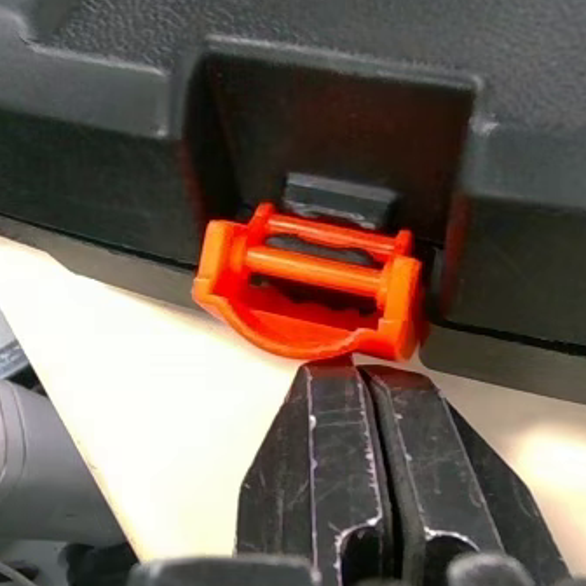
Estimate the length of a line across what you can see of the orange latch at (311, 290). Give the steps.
Actual size ≈ 1.8 cm
Opposite edges: (298, 358), (325, 221)
Size in pixels = √((325 − 298)² + (358 − 221)²) = 140 px
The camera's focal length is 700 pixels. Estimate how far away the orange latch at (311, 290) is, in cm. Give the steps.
Depth = focal length × actual size / size in pixels = 700 × 1.8 / 140 = 9.0 cm
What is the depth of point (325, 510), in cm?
6.3
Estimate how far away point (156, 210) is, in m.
0.098
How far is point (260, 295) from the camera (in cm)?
9.4
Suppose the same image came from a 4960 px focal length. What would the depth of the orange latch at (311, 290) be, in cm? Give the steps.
Depth = focal length × actual size / size in pixels = 4960 × 1.8 / 140 = 63.8 cm
